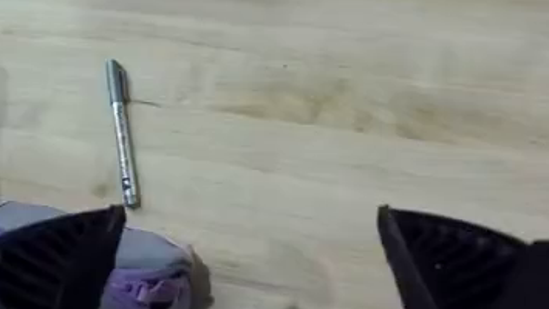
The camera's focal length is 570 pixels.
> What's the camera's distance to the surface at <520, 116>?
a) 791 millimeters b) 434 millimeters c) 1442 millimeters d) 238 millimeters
b
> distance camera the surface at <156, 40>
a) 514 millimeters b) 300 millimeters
a
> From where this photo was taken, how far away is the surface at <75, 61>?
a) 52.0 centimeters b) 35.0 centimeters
a
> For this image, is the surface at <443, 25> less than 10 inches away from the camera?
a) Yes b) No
b
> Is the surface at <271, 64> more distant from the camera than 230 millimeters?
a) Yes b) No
a
